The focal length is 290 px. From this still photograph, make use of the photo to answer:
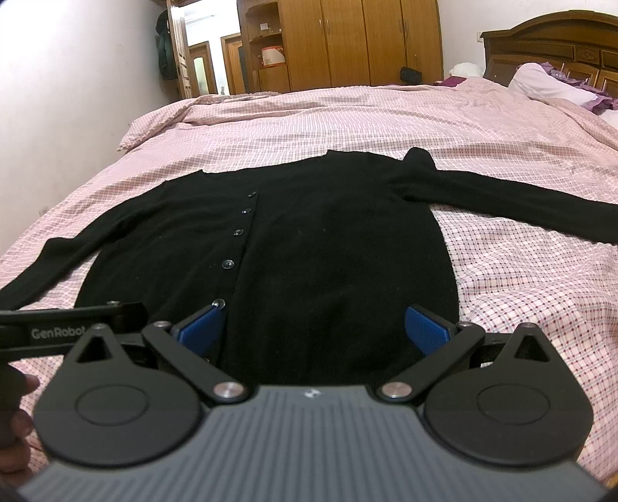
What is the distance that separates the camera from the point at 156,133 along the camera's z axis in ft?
3.45

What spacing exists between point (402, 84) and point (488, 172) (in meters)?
2.74

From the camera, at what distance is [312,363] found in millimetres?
191

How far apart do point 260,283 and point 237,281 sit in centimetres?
2.2

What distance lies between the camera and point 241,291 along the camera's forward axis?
0.24 meters

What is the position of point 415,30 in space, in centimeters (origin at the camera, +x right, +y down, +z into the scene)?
(103.5, -219.3, 224.0)

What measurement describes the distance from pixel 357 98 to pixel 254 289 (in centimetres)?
105.0

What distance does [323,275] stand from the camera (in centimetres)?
25.2

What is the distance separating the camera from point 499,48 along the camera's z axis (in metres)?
1.35

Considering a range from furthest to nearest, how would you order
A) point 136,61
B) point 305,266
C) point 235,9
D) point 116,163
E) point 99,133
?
1. point 235,9
2. point 136,61
3. point 99,133
4. point 116,163
5. point 305,266

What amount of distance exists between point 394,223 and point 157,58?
11.106 feet

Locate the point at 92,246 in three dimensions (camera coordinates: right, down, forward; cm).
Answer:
(-32.4, 0.6, 32.4)

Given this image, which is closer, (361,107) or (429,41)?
(361,107)

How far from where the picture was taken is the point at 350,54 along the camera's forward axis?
242.6 centimetres

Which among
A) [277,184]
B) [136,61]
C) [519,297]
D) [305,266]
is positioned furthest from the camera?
[136,61]

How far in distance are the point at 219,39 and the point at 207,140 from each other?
127.71 inches

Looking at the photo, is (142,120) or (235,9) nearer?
(142,120)

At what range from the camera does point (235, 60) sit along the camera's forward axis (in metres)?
3.01

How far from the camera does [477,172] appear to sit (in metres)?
0.41

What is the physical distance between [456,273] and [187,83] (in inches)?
126.70

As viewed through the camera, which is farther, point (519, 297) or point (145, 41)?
point (145, 41)

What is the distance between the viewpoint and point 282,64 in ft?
8.42

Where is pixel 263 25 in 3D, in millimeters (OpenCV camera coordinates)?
(-595, -2506, 2585)
